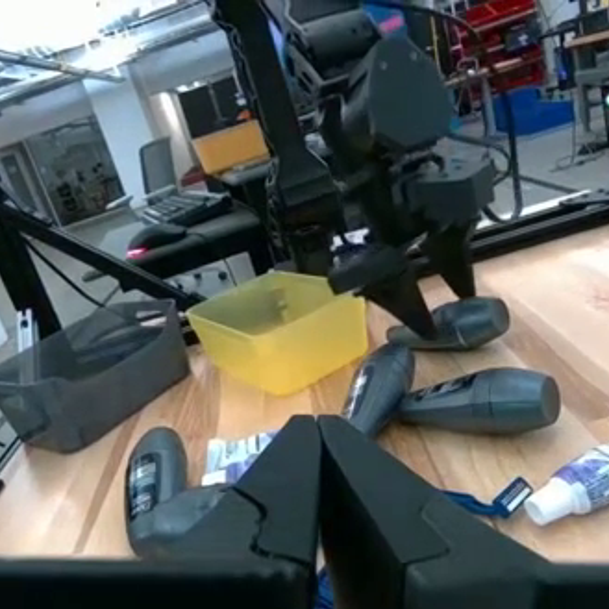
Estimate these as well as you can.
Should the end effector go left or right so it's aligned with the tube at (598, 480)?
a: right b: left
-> a
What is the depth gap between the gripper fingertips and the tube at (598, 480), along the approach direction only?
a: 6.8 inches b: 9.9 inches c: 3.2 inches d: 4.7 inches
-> a
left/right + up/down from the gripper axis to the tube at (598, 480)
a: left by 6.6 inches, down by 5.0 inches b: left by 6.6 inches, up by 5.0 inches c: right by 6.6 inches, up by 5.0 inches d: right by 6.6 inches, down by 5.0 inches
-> d
